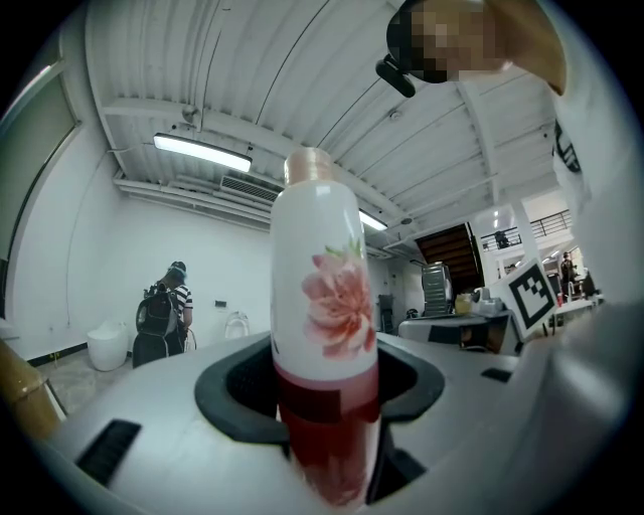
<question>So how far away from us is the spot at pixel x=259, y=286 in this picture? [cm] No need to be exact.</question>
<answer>Approximately 269 cm</answer>
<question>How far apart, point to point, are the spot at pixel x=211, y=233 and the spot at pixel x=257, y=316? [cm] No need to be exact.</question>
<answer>Approximately 170 cm</answer>
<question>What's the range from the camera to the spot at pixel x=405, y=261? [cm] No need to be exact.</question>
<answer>Approximately 579 cm</answer>
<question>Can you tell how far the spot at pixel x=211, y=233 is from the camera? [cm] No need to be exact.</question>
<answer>Approximately 240 cm</answer>
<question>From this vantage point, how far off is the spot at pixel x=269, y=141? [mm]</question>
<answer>Approximately 1423 mm</answer>
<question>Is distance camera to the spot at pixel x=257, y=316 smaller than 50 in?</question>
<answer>No</answer>
